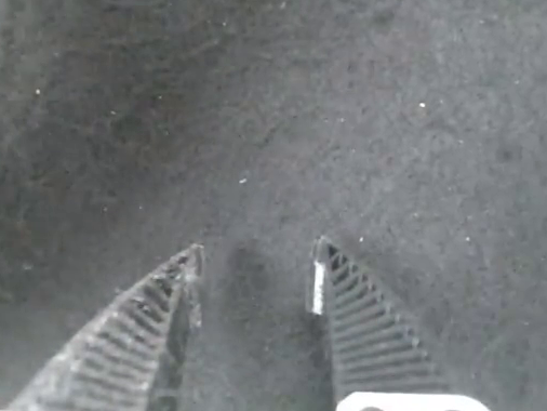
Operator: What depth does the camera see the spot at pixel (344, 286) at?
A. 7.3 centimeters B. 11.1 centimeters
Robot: B
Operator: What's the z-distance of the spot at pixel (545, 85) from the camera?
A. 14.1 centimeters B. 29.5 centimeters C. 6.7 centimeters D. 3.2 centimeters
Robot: A
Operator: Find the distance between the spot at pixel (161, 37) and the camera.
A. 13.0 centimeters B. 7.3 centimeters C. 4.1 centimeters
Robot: A
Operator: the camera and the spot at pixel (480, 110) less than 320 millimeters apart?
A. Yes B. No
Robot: A
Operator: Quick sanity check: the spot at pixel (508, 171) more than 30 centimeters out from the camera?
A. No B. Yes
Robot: A
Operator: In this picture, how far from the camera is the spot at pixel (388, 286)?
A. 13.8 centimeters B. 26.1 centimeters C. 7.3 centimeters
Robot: A
